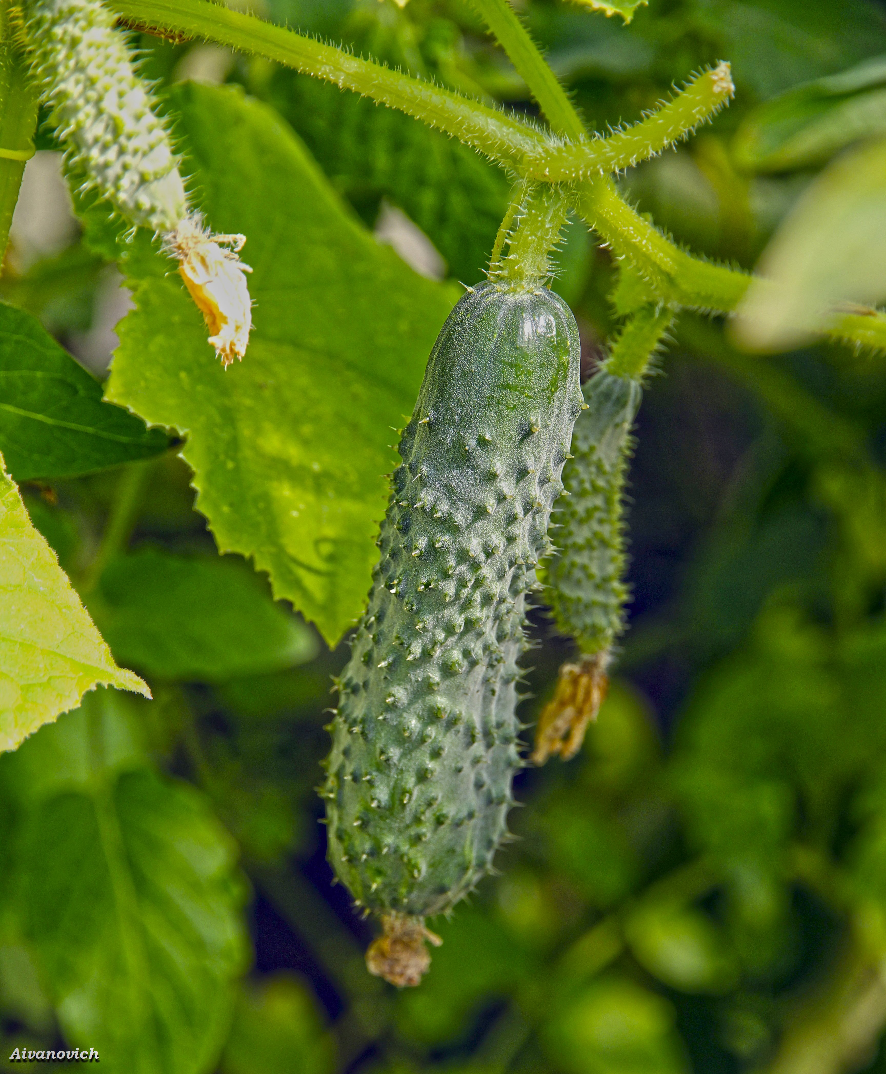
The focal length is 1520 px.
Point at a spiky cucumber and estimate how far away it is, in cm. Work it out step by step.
Position in the image: (453, 609)
Edge pixels: (378, 969), (517, 287)
Size in the image = √((517 - 378)² + (969 - 287)²) = 696 px
True size ≈ 11.1 cm
Distance = focal length × true size / size in the image = 1520 × 11.1 / 696 = 24.2 cm
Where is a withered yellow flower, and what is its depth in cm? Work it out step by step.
Position in the image: (215, 284)
Edge pixels: (190, 215), (241, 358)
Size in the image = √((241 - 190)² + (358 - 215)²) = 152 px
True size ≈ 2.2 cm
Distance = focal length × true size / size in the image = 1520 × 2.2 / 152 = 22.0 cm
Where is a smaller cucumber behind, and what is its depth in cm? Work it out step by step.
Position in the image: (596, 535)
Edge pixels: (563, 757), (641, 309)
Size in the image = √((641 - 563)² + (757 - 309)²) = 455 px
True size ≈ 8.2 cm
Distance = focal length × true size / size in the image = 1520 × 8.2 / 455 = 27.4 cm
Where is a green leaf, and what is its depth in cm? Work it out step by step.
Position in the image: (294, 364)
Edge pixels: (233, 89), (328, 639)
Size in the image = √((328 - 233)² + (639 - 89)²) = 558 px
True size ≈ 10.9 cm
Distance = focal length × true size / size in the image = 1520 × 10.9 / 558 = 29.7 cm
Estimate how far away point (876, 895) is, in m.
0.397
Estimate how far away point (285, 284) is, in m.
0.304
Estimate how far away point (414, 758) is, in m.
0.245
